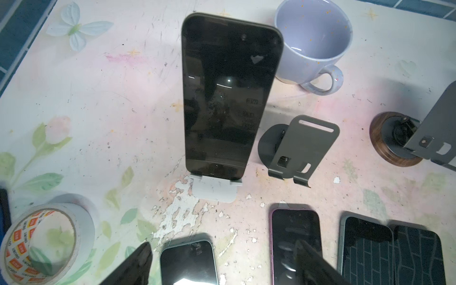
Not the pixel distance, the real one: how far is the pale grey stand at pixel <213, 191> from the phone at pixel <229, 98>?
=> 13.9 centimeters
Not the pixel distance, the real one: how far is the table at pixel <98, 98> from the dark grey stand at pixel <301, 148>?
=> 33.1 centimeters
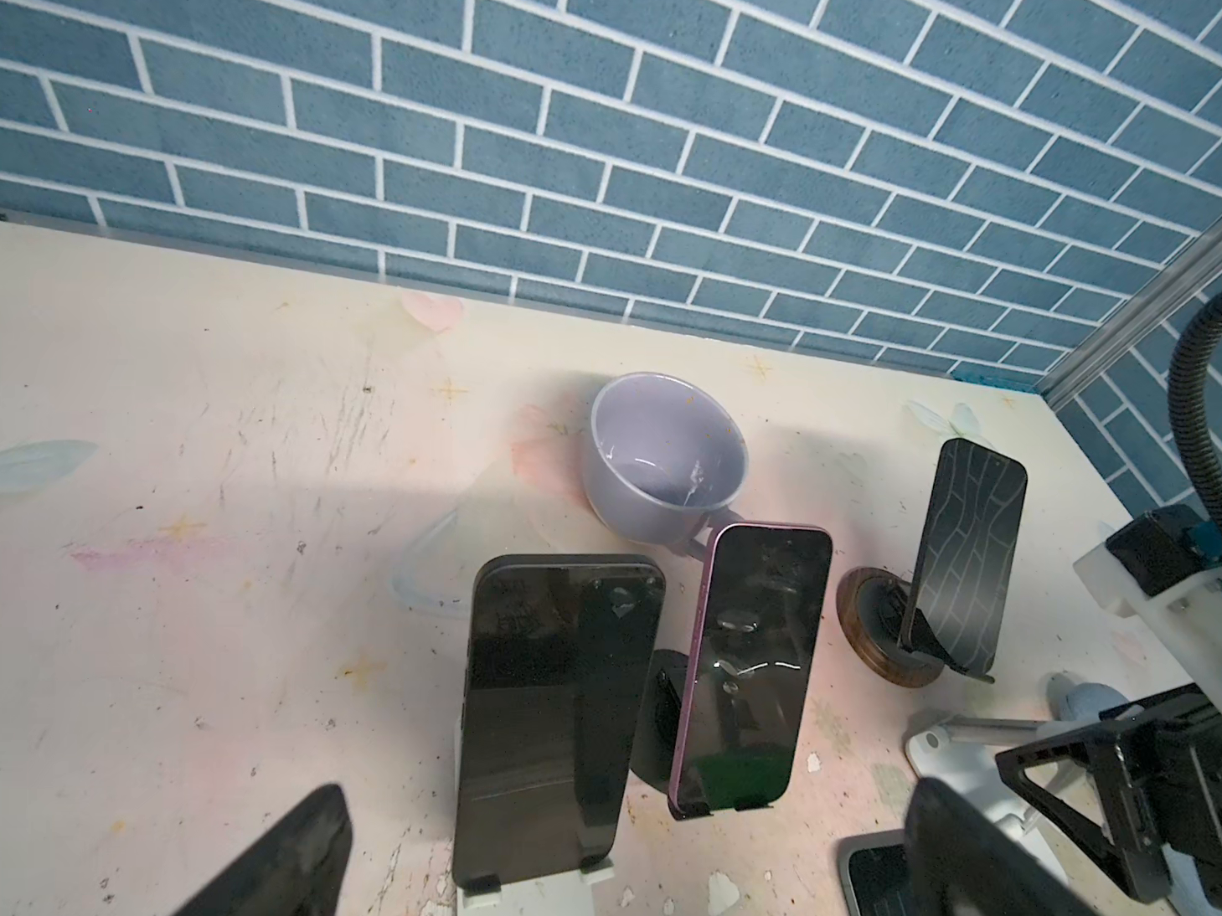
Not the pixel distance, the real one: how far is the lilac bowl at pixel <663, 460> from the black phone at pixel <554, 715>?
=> 26.4 centimeters
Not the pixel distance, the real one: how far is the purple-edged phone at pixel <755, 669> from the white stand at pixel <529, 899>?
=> 15.4 centimeters
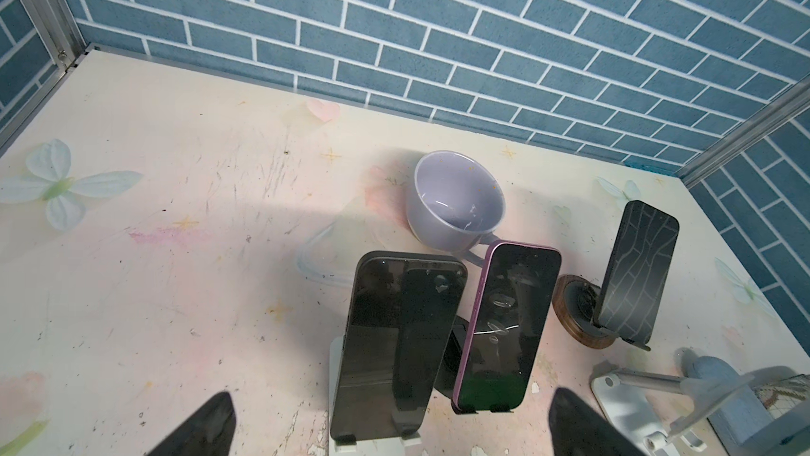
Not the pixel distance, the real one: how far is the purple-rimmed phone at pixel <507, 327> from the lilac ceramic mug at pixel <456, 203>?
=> 19.4 centimeters
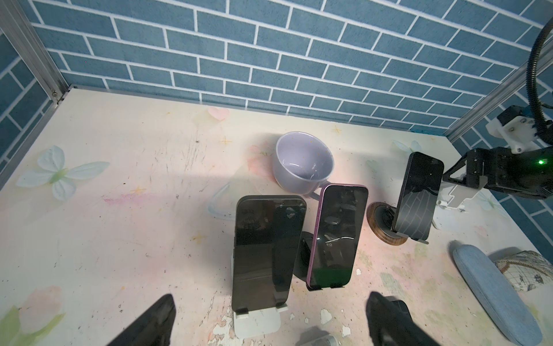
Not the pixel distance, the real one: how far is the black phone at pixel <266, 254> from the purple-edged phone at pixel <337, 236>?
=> 11.7 centimeters
